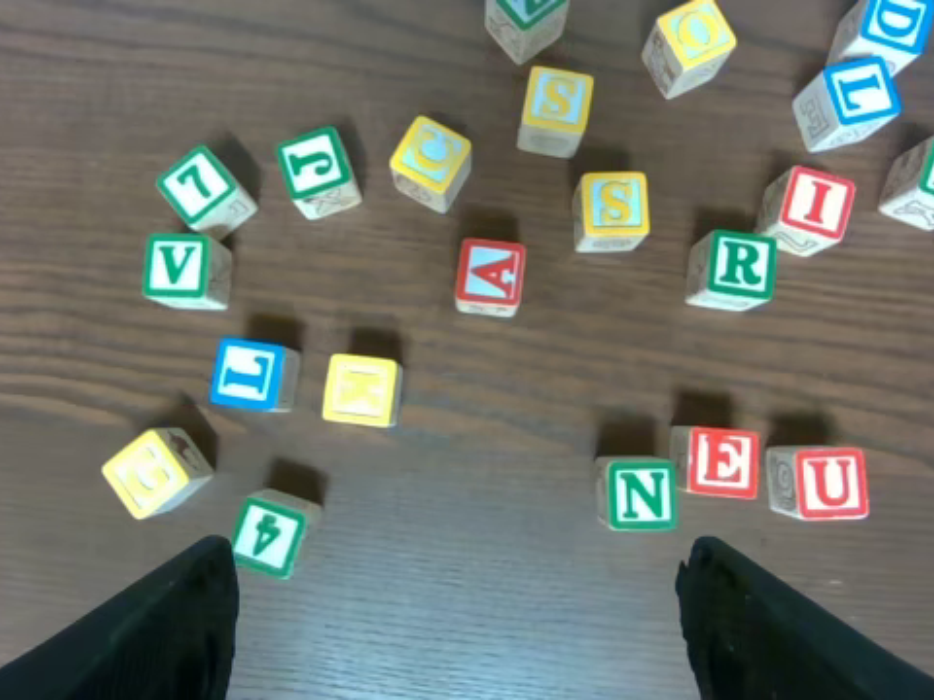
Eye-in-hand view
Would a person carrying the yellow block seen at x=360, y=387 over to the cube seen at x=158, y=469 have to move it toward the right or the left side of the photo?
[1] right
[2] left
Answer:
[2]
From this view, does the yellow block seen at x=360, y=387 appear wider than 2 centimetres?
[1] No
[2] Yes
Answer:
[2]
